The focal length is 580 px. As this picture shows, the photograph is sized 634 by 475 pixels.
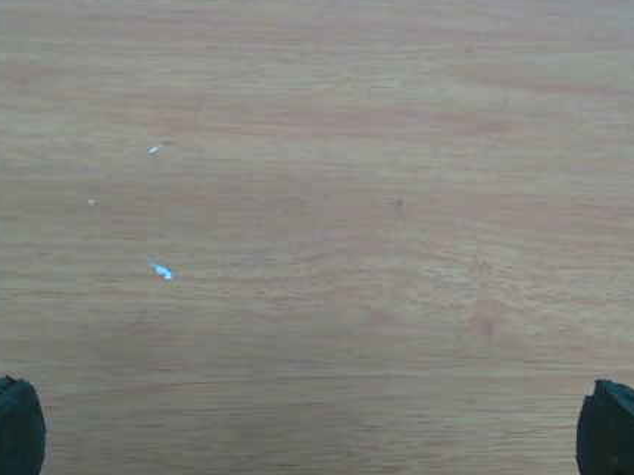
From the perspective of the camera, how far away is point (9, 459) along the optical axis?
0.085m

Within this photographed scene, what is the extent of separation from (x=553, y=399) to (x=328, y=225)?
9.4 centimetres

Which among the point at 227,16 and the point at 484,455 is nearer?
the point at 484,455

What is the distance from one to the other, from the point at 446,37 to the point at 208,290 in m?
0.193

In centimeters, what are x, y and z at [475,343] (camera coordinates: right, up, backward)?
(5.1, -3.4, -18.8)

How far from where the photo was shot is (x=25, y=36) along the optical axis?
0.905 ft

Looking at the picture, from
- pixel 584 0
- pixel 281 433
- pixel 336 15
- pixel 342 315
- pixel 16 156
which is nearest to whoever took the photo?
pixel 281 433

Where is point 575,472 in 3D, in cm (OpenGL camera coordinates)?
(7.3, -6.6, -16.5)

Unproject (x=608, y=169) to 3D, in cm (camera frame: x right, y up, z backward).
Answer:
(12.4, 2.9, -24.4)

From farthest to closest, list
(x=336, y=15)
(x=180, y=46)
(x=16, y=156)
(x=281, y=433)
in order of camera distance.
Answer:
(x=336, y=15) → (x=180, y=46) → (x=16, y=156) → (x=281, y=433)

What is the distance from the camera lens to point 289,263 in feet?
0.664

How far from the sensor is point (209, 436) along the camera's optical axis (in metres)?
0.164

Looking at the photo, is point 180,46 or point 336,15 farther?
point 336,15

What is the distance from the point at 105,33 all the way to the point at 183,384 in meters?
0.194

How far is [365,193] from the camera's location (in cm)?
22.6

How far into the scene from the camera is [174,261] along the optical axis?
0.655 feet

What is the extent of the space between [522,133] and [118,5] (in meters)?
0.216

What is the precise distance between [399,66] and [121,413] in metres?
0.201

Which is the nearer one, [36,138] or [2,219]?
[2,219]

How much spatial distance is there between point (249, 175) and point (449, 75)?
0.118 metres

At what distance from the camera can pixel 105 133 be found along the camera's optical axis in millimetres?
237

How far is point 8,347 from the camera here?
175 mm

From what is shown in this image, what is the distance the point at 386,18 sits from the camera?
12.10 inches
